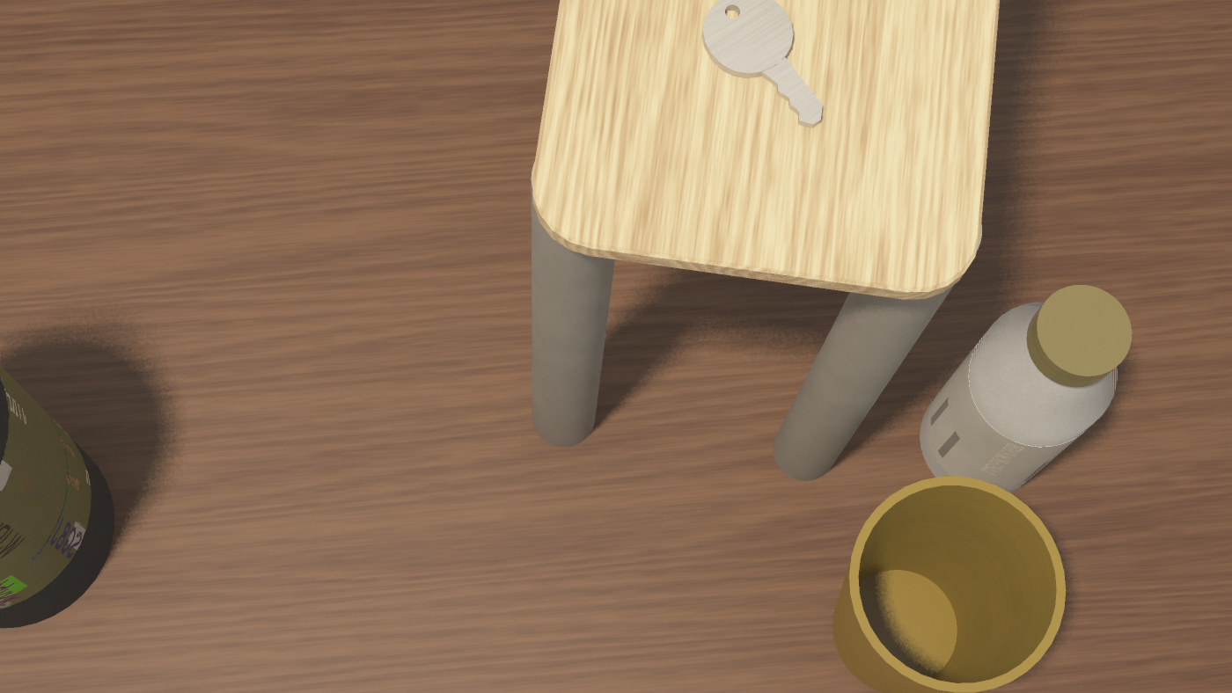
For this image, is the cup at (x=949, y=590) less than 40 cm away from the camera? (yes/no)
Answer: no
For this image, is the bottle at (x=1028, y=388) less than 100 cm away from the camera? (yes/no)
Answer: yes
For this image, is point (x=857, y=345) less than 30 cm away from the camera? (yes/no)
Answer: no
